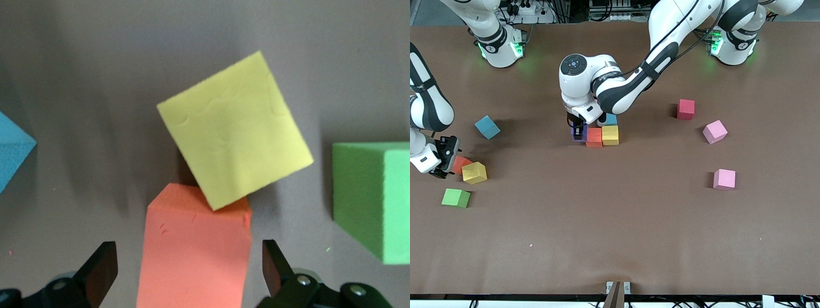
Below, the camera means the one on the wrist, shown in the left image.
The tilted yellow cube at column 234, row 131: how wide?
roughly 57 millimetres
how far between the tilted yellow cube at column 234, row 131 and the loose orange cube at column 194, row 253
roughly 67 millimetres
